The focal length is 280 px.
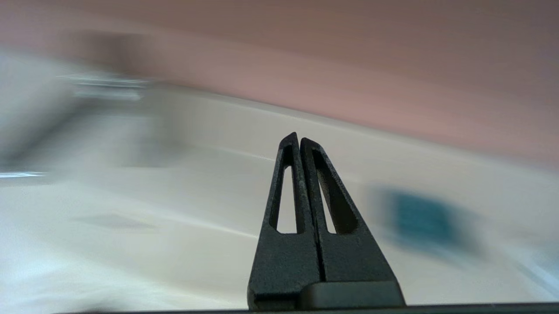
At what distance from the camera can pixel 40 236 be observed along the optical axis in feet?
1.166

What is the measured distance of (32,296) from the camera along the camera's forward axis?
0.340 meters

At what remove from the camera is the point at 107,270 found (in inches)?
13.62

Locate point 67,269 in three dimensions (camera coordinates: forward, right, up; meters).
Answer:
(0.358, -0.274, -0.143)

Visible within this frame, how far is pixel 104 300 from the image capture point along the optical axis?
345 millimetres

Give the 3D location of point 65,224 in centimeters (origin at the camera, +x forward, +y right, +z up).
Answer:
(35.3, -27.4, -8.5)

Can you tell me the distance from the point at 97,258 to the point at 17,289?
4.08 inches

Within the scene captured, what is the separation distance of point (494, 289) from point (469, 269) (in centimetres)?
3.4

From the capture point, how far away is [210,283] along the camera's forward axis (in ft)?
1.103

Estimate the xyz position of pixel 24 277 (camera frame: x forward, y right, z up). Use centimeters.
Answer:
(35.2, -32.5, -15.1)

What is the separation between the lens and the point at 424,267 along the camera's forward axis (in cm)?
36.1

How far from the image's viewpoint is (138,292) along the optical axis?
0.341 meters

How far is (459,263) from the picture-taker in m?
0.370

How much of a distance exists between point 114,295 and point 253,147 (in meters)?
0.273

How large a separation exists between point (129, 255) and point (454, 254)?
420 mm

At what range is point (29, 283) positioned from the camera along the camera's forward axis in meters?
0.349

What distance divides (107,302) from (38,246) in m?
0.120
